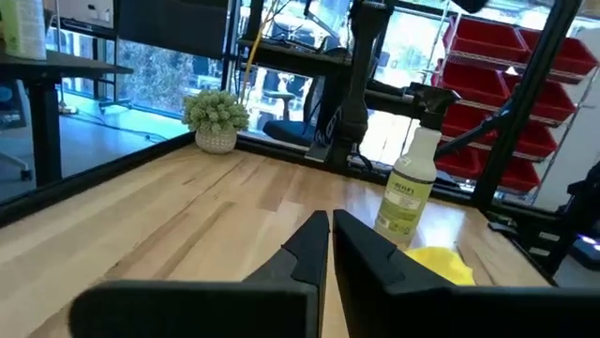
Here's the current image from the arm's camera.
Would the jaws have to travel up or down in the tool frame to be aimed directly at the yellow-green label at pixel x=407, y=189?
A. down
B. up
A.
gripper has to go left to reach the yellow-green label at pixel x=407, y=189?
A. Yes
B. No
B.
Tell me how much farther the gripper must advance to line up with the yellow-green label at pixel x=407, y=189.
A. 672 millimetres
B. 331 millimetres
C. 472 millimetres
B.
